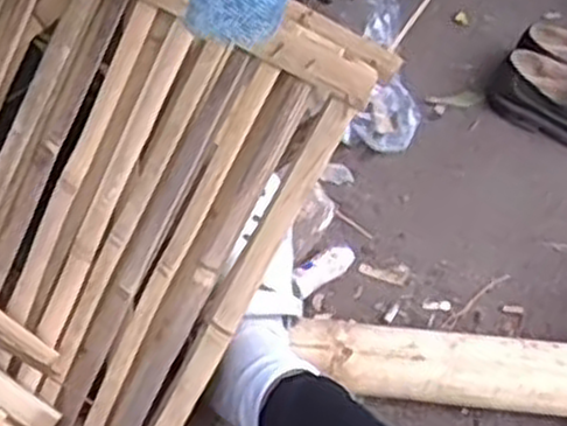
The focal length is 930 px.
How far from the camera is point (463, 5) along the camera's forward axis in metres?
1.538

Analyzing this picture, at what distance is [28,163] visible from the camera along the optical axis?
0.883 meters

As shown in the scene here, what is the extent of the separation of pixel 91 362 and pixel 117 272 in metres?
0.092

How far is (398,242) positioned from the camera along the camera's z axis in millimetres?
1197

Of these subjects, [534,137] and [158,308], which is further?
[534,137]

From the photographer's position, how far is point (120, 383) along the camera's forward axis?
2.811 ft

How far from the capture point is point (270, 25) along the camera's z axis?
27.4 cm

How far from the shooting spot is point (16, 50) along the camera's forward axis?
34.81 inches

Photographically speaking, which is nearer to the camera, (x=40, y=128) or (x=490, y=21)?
(x=40, y=128)

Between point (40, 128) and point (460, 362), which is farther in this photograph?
point (460, 362)

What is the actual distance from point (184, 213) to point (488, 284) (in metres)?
0.480

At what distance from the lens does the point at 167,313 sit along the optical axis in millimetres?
841

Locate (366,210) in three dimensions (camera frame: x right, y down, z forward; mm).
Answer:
(110, -4, 1236)

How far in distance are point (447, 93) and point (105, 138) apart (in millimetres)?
726

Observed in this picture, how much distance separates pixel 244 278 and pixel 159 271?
3.20 inches

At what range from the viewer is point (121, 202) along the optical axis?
0.846m

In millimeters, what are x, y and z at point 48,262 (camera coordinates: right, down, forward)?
(-223, 46, 877)

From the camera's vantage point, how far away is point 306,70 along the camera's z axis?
2.511 feet

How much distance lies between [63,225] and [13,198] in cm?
6.5

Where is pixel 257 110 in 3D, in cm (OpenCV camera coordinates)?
(-2.2, -8.7, 78.4)

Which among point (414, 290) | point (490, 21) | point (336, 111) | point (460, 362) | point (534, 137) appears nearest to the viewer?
point (336, 111)

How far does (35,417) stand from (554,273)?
2.177 feet

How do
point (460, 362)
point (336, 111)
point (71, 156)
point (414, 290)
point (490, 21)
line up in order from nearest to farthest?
point (336, 111) → point (71, 156) → point (460, 362) → point (414, 290) → point (490, 21)
